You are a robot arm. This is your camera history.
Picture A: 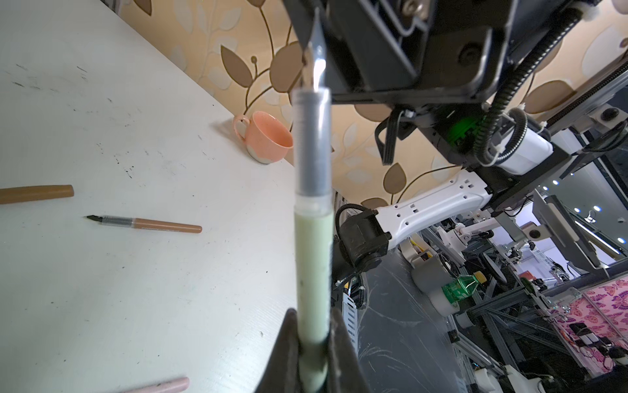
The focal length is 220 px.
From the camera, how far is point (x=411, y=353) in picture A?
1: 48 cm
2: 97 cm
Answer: 1
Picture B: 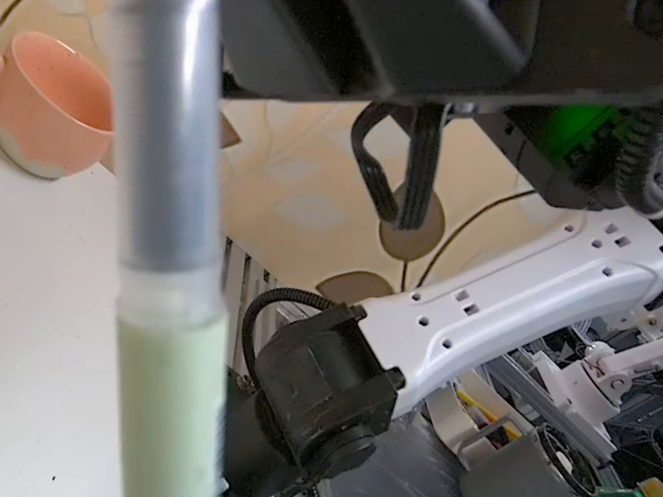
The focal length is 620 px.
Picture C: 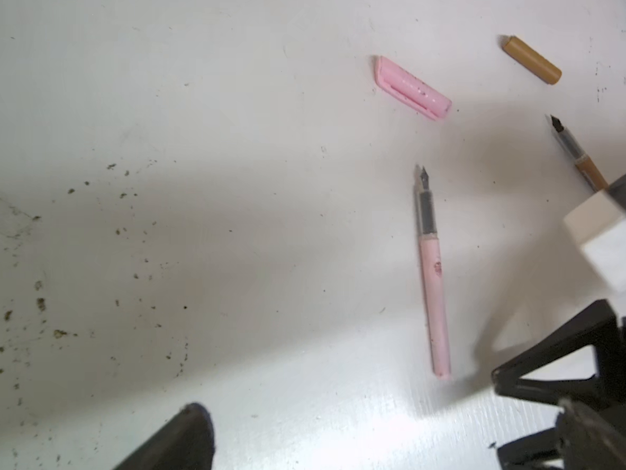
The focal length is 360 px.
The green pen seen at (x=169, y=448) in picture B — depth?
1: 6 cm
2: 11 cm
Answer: 1
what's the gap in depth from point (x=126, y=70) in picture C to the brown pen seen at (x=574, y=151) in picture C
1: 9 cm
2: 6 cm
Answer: 2
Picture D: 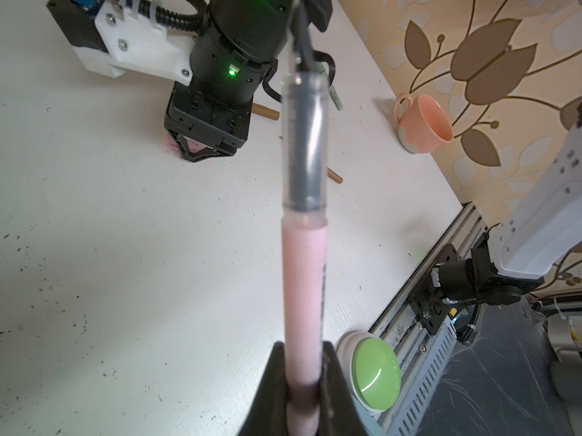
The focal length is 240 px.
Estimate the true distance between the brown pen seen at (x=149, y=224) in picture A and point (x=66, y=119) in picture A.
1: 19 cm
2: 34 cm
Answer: 1
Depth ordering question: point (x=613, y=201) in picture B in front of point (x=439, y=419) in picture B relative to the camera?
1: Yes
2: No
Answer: 1
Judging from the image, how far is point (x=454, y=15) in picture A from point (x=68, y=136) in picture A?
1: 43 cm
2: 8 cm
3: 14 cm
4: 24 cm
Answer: 1
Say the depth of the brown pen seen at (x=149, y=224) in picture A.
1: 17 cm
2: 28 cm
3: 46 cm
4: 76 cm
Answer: 2
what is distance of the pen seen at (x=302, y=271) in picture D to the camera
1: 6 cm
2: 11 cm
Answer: 1
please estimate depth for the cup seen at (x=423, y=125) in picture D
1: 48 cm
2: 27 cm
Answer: 1
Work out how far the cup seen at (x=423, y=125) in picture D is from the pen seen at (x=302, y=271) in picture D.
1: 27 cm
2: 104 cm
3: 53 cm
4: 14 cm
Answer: 3
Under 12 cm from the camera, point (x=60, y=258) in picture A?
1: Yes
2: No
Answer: 2
